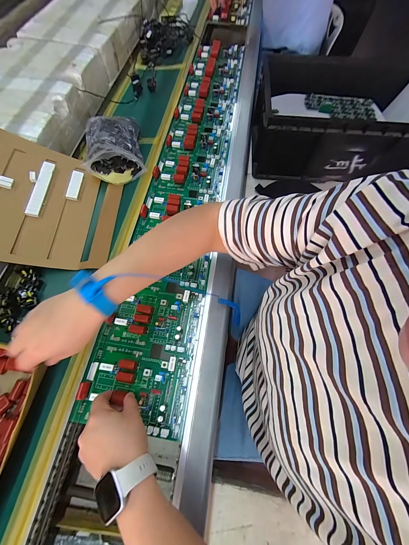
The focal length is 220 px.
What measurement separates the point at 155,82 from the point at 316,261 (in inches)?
29.21

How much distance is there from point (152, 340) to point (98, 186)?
0.37 metres

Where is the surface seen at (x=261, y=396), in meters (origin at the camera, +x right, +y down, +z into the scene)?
(0.079, 0.172, 0.303)

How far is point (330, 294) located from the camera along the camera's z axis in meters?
0.23

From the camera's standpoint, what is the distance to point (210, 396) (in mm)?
349

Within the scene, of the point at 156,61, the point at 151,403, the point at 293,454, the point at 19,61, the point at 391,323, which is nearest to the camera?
the point at 391,323

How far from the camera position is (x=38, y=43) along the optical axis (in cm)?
66.2

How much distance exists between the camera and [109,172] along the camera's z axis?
53.3 cm

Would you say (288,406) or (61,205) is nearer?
(288,406)

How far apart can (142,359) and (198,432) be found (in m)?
0.14

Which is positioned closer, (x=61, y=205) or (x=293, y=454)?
(x=293, y=454)

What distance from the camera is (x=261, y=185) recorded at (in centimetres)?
80.3

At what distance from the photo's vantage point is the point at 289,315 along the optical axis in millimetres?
268

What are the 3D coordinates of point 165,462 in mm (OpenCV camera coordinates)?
(-71, 340, 393)

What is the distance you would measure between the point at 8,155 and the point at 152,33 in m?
0.65

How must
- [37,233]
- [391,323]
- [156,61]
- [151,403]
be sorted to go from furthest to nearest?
[156,61] > [37,233] > [151,403] > [391,323]

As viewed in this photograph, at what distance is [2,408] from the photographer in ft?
1.06

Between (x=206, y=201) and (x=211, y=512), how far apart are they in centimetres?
66.4

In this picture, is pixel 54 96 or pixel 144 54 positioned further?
pixel 144 54

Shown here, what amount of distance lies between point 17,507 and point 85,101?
0.88 metres

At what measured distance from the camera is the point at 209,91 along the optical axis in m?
0.67

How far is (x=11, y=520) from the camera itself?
0.926 feet

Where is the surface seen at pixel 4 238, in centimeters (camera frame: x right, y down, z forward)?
(-38.0, -6.5, 41.6)
